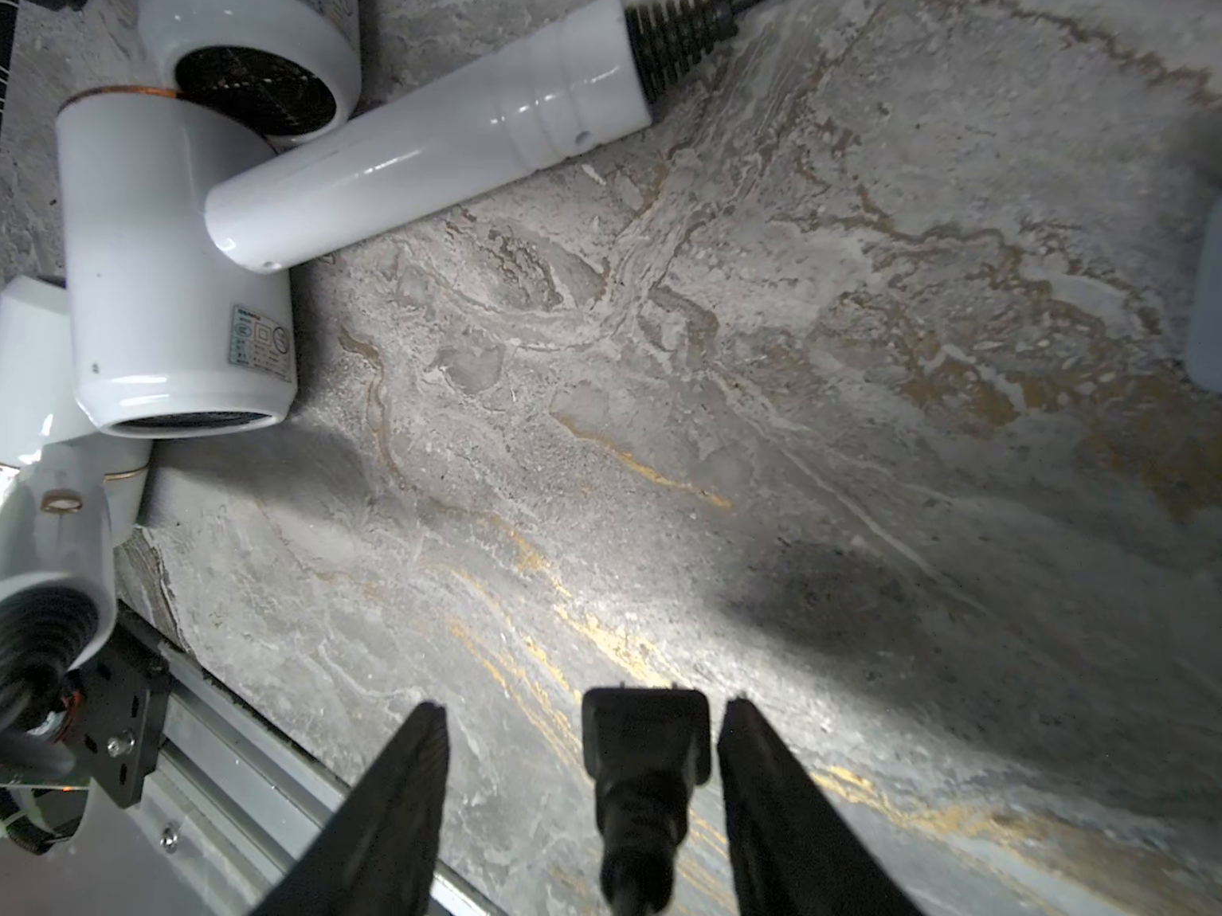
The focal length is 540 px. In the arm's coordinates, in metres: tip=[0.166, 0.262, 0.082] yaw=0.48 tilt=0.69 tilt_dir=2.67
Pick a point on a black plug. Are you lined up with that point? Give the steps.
Black plug: pixel (645, 728)
Spot straight below the gripper: (590, 733)
Error right in the image ≈ 0.012 m
Error up in the image ≈ 0.005 m
Image right, in the arm's axes = (cos(yaw), sin(yaw)) = (cos(0.48), sin(0.48)) = (0.887, 0.462)
Image up, in the arm's axes = (-sin(yaw), cos(yaw)) = (-0.462, 0.887)
Move = error right · image right + error up · image up = 0.012 · (0.887, 0.462) + 0.005 · (-0.462, 0.887) = (0.008, 0.010) m
New position = tip + move = (0.166, 0.262) + (0.008, 0.010) = (0.174, 0.272) m
Length of the move = √(0.008² + 0.010²) = 0.013 m
Lined up (within 0.02 m)? 0.013 < 0.02, so yes
